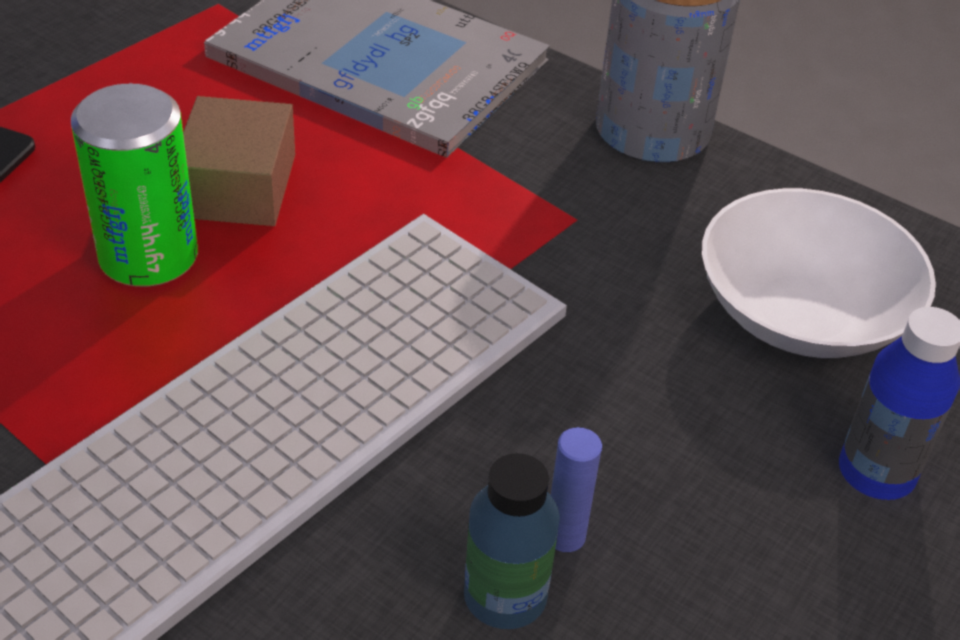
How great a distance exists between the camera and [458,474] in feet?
2.636

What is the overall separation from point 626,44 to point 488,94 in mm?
133

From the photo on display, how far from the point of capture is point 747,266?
933 mm

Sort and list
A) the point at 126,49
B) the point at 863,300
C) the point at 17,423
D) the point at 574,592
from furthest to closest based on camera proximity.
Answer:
1. the point at 126,49
2. the point at 863,300
3. the point at 17,423
4. the point at 574,592

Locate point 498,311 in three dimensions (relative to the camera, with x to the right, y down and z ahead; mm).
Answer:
(12, -5, 878)

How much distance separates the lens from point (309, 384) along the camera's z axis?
0.827 m

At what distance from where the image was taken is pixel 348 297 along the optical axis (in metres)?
0.883

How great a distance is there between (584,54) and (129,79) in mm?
1612

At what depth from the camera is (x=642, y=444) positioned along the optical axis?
0.827 metres

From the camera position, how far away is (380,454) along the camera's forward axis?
798 mm

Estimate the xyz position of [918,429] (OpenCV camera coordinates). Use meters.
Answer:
(0.246, 0.061, 0.761)

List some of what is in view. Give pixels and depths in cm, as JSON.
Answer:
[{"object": "bowl", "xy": [816, 271], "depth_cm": 94.0}, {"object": "box", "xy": [238, 159], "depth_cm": 92.7}]

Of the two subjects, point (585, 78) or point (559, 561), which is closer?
point (559, 561)

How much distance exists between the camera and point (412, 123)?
3.346 feet

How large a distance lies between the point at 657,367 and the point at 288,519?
0.863 ft

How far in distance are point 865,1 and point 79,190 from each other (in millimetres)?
2161

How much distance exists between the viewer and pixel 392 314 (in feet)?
2.857

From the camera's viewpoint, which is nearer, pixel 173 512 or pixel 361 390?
pixel 173 512
